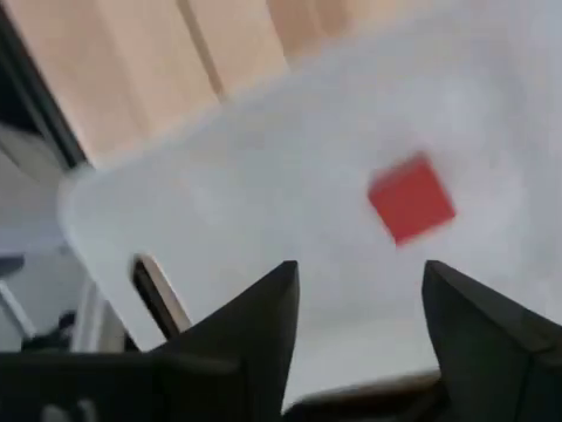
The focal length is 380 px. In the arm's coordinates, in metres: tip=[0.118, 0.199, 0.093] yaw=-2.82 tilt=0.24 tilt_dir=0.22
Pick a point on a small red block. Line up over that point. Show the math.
Small red block: pixel (408, 195)
Spot straight below the gripper: (389, 192)
Error right in the image ≈ 0.008 m
Error up in the image ≈ -0.001 m
Image right, in the arm's axes = (cos(yaw), sin(yaw)) = (cos(-2.82), sin(-2.82)) = (-0.949, -0.316)
Image up, in the arm's axes = (-sin(yaw), cos(yaw)) = (0.316, -0.949)
Move = error right * image right + error up * image up = 0.008 * (-0.949, -0.316) + (-0.001) * (0.316, -0.949) = (-0.008, -0.002) m
Target = tip + move = (0.118, 0.199) + (-0.008, -0.002) = (0.110, 0.197) m
Length of the move = sqrt((-0.008)^2 + (-0.002)^2) = 0.008 m
Lined up already (within 0.02 m)? 0.008 < 0.02, so yes
